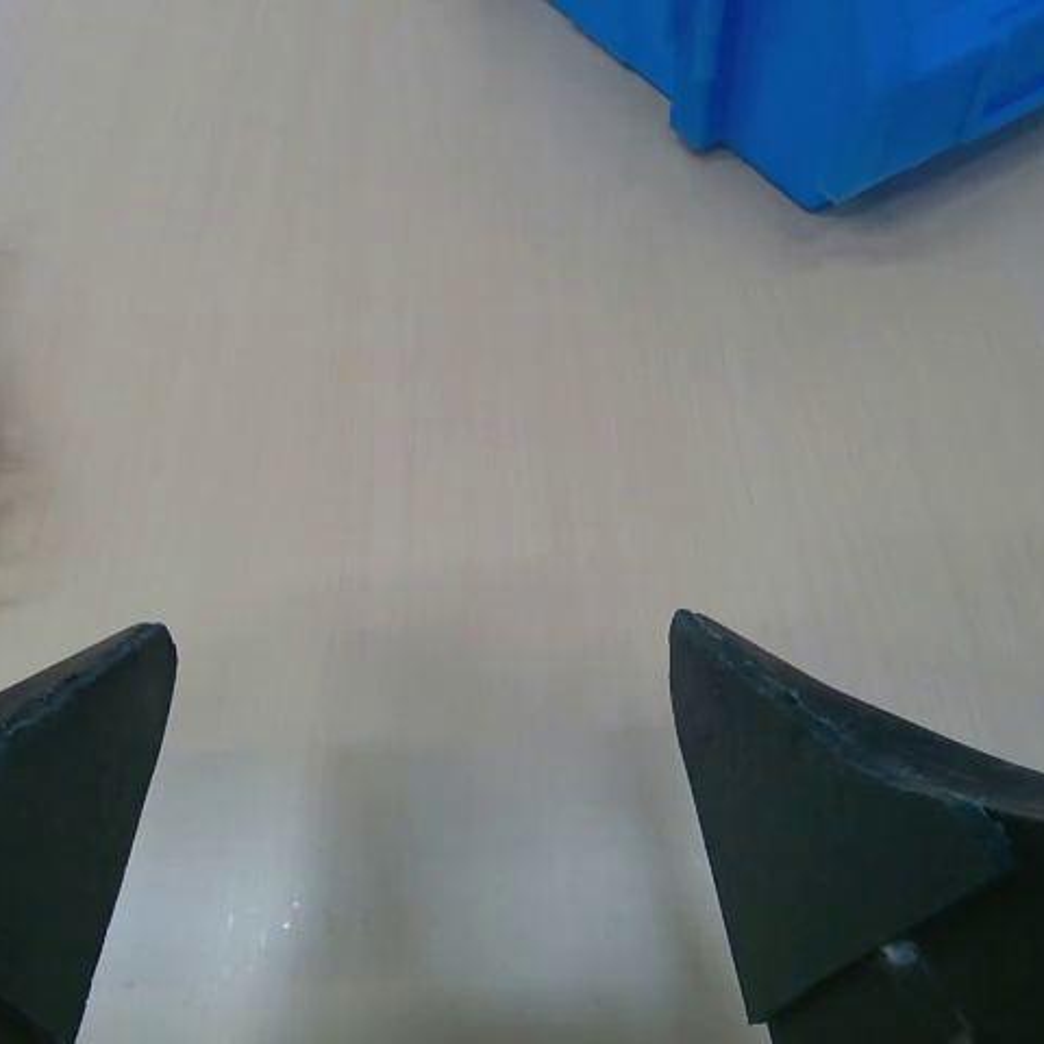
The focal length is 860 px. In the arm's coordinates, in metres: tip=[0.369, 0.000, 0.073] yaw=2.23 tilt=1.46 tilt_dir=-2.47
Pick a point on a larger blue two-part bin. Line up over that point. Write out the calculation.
Larger blue two-part bin: at (831, 92)
Where the gripper would land: (460, 742)
Offset right in the image ~ 0.106 m
Offset up in the image ~ 0.145 m
Image right, in the arm's axes = (cos(yaw), sin(yaw)) = (cos(2.23), sin(2.23)) = (-0.612, 0.790)
Image up, in the arm's axes = (-sin(yaw), cos(yaw)) = (-0.790, -0.612)
Move = offset right * image right + offset up * image up = 0.106 * (-0.612, 0.790) + 0.145 * (-0.790, -0.612) = (-0.179, -0.005) m
New position = tip + move = (0.369, 0.000) + (-0.179, -0.005) = (0.190, -0.005) m
Length of the move = sqrt((-0.179)**2 + (-0.005)**2) = 0.179 m
Lined up before the move (within 0.02 m)? 0.179 >= 0.02, so no
